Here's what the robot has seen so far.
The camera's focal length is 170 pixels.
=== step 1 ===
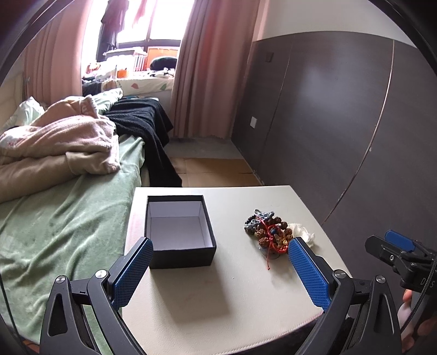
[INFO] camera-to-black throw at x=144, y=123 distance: 26.4 inches
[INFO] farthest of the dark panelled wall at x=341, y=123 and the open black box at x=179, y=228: The dark panelled wall
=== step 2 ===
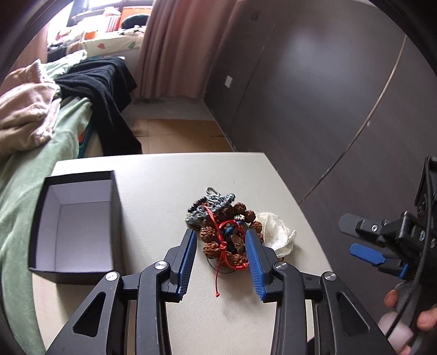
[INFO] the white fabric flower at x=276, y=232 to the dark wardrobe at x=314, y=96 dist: 24.1 inches
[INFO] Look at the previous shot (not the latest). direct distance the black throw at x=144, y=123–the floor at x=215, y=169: 29.3 inches
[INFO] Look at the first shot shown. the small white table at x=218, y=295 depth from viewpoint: 8.6 inches
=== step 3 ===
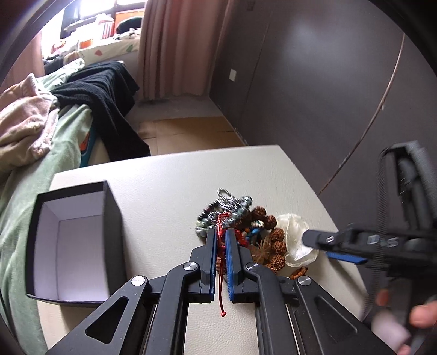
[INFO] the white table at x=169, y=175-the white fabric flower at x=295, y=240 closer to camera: The white fabric flower
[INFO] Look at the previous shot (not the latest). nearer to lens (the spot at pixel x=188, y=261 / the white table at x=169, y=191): The spot at pixel x=188, y=261
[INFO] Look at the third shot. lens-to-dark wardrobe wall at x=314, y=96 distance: 20.2 inches
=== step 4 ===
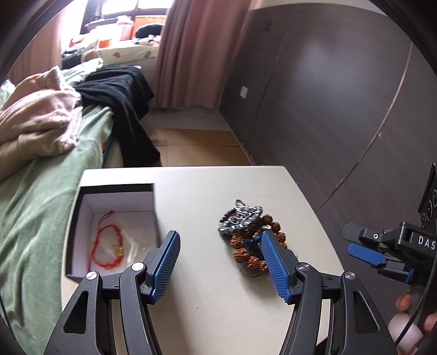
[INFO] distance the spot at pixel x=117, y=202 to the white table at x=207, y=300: 6.6 inches
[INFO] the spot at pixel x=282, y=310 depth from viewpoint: 6.7 inches
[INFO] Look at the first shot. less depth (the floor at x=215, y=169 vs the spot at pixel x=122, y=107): The spot at pixel x=122, y=107
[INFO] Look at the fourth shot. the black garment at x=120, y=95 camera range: 19.3 inches
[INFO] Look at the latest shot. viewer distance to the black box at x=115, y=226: 7.6 inches
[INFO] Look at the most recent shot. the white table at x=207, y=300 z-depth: 6.6 inches
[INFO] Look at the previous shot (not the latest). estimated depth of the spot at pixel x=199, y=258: 3.3 inches
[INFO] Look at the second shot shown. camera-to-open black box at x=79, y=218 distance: 6.3 inches
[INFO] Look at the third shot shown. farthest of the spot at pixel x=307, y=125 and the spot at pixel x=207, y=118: The spot at pixel x=207, y=118
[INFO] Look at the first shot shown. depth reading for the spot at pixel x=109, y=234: 10.4 inches
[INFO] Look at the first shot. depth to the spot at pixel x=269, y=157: 45.7 inches
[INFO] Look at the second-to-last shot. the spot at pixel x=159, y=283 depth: 2.6 inches
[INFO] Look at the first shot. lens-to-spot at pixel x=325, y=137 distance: 26.7 inches
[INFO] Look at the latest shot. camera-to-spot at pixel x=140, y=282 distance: 2.7 inches
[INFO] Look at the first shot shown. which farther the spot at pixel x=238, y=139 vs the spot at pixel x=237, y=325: The spot at pixel x=238, y=139
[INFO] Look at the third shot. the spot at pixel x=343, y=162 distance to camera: 18.5 inches
